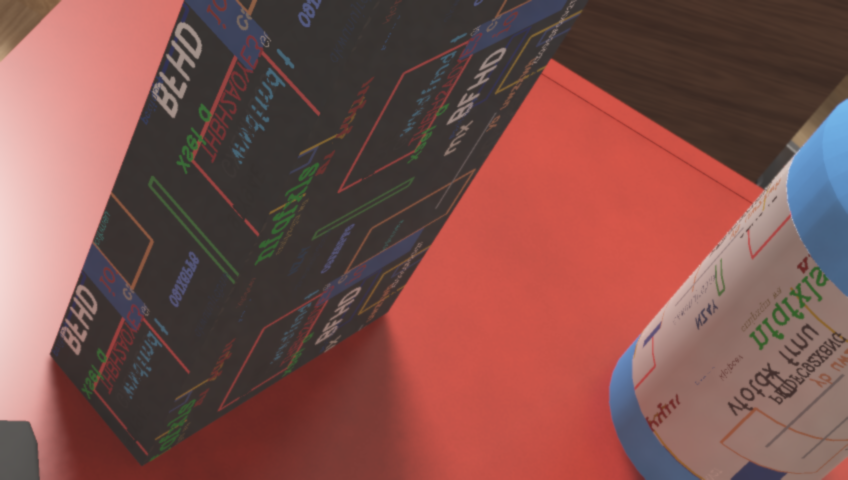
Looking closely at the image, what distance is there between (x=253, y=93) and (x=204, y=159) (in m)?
0.03

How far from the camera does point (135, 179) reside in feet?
1.19

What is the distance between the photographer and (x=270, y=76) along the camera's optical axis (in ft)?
1.03

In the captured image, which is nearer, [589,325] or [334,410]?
[334,410]

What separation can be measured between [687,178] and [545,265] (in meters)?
0.08

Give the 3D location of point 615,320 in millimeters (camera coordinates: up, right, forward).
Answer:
(-25, 59, 504)

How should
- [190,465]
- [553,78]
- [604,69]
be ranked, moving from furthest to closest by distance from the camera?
[604,69]
[553,78]
[190,465]

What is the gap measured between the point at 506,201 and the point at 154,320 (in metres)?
0.17

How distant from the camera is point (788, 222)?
40.8cm

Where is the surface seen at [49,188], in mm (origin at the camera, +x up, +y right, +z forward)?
(14, -104, 453)

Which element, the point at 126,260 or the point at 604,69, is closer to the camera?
the point at 126,260

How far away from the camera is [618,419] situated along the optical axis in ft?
1.56

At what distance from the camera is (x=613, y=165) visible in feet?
1.79

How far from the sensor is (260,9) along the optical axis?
0.31 metres

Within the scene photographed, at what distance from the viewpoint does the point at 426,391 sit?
0.46 m

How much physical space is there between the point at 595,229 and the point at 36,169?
0.582 feet

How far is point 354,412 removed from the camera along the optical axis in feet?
1.47

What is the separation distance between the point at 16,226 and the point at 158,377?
3.12 inches

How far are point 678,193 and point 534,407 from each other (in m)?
0.11

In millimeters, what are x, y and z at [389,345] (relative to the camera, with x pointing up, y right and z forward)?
(-30, -10, 465)

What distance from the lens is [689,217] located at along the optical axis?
54.4 centimetres

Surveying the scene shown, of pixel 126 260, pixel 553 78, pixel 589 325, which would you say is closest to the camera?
pixel 126 260
